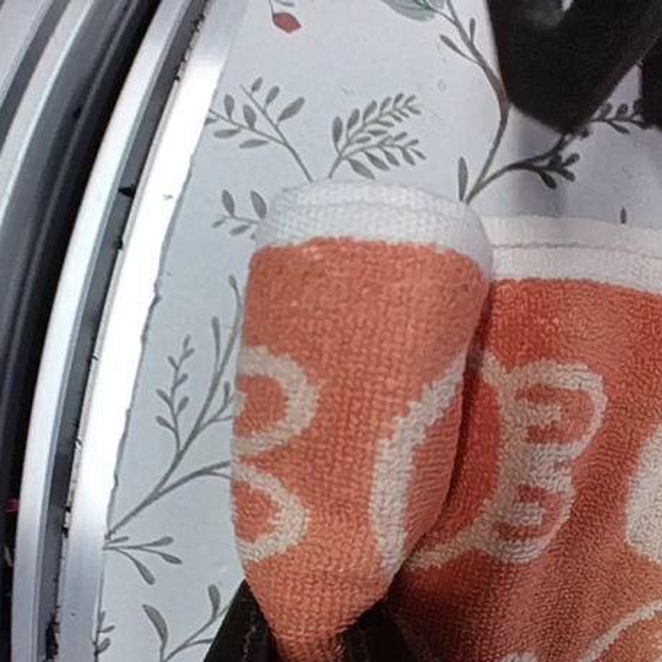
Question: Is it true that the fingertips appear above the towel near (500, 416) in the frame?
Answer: No.

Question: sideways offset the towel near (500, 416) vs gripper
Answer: Right: 4 cm.

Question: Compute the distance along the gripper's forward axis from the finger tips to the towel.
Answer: 1 cm.

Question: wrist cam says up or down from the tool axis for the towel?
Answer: Up.

